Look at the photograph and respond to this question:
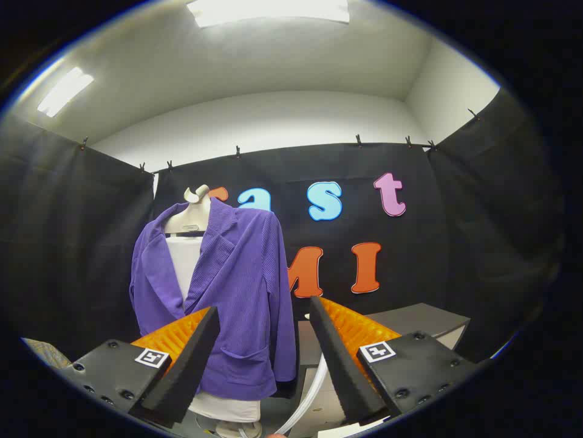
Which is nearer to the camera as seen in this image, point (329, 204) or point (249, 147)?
point (329, 204)

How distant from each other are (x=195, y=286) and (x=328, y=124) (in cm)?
196.7

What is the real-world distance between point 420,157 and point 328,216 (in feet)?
2.861

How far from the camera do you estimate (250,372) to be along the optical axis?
0.317m

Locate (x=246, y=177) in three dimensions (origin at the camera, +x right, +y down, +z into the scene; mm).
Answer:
(-269, -292, 1180)

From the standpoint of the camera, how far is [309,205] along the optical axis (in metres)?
1.101

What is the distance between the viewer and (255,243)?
0.427 m

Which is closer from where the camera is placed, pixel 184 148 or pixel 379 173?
pixel 379 173

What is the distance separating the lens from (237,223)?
443 millimetres

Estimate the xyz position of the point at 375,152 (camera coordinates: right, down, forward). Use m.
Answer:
(0.557, -0.497, 1.157)

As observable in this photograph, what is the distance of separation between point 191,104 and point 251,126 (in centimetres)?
120.9

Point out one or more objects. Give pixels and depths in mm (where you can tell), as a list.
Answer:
- purple jacket [230,292]: 384 mm
- pale mannequin torso [185,255]: 425 mm
- white hose [313,389]
- grey worktop [419,320]: 487 mm

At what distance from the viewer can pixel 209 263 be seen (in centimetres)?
40.3

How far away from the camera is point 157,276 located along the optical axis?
0.386 metres

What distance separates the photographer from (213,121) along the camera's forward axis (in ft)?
6.193

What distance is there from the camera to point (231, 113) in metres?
1.904

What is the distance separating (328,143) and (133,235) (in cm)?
140.6

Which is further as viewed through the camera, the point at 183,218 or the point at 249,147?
the point at 249,147
